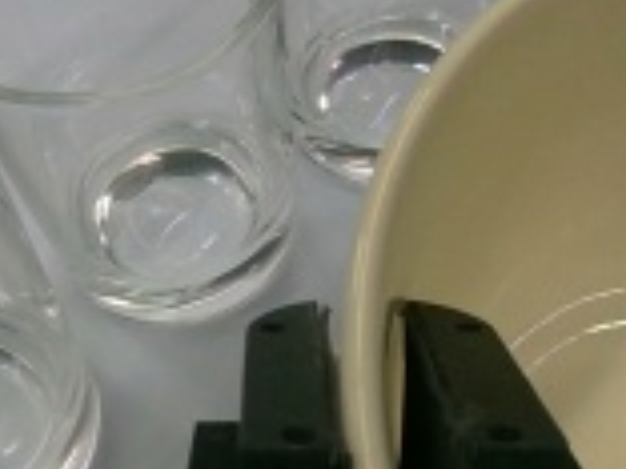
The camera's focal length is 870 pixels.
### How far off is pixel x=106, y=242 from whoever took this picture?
The depth is 19.2 centimeters.

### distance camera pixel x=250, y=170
Somewhere near 19.3 centimeters.

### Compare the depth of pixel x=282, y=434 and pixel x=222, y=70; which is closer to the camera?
Pixel x=282, y=434, by the look of it.

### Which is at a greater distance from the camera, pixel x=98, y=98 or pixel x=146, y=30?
Pixel x=146, y=30 is further away.

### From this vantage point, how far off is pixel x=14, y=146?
Pixel x=14, y=146 sits about 16.7 centimeters away.

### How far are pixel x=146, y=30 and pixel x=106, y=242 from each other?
6.1 centimeters or so.

